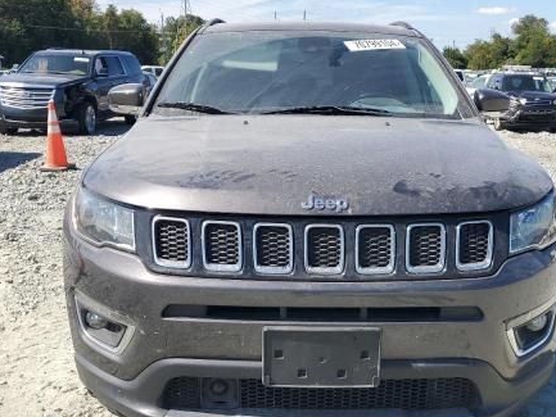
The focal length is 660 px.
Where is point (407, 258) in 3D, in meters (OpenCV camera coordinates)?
(0.42, 0.16, 2.09)

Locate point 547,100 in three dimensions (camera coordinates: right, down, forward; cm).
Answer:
(706, -282, 1709)

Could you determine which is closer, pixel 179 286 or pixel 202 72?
pixel 179 286

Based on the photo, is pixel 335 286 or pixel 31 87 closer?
pixel 335 286

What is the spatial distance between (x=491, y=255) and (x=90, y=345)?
1.42 meters

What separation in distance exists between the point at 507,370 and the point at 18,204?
6.35 m

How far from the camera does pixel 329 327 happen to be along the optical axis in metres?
2.04

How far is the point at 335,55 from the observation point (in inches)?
144

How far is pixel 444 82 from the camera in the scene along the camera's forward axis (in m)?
3.59

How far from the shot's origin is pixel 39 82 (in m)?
13.8

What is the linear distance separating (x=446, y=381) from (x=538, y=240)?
60cm

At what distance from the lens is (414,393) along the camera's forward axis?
220 cm

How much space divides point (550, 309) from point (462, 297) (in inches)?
19.2

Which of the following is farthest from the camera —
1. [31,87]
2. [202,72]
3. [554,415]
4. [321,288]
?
[31,87]

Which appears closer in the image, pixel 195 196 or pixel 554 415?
pixel 195 196

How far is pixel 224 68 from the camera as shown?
3.65 meters

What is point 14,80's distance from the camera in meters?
14.0

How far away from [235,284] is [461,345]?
762 millimetres

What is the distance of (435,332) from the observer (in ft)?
6.81

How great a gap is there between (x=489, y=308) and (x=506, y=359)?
0.22 m

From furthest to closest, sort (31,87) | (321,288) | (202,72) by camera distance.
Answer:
(31,87) → (202,72) → (321,288)

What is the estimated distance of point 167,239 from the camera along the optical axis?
215 centimetres

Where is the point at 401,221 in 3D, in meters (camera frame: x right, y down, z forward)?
(0.40, 0.04, 2.09)
